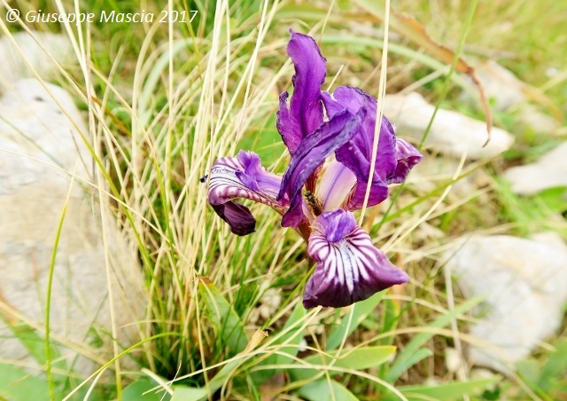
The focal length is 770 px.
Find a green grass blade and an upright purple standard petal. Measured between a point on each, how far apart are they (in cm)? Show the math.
Green grass blade: at (345, 360), depth ≈ 23.4 cm
Upright purple standard petal: at (302, 92), depth ≈ 20.6 cm
Offset in the image plane ≈ 7.9 cm
Depth offset = 23.4 − 20.6 = 2.8 cm
Total distance = √(offset in the image plane² + depth offset²) = √(7.9² + 2.8²) = 8.4 cm
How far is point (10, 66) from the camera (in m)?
0.295
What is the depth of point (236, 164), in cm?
21.4
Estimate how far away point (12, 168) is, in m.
0.245
